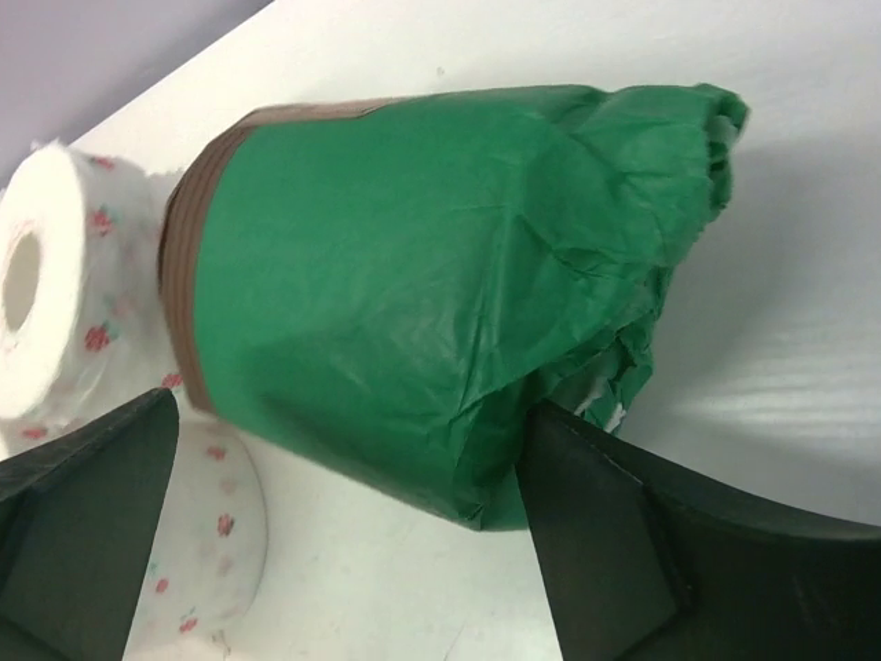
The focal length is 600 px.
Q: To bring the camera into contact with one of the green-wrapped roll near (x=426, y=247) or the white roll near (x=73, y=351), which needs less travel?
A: the green-wrapped roll
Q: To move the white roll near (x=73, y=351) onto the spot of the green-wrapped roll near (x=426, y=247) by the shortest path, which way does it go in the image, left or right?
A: right
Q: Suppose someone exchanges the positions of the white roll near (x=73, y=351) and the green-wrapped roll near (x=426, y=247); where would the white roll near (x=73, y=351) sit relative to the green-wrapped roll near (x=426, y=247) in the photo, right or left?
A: right
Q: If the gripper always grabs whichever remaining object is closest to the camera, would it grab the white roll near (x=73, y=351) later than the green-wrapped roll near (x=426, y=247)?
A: yes
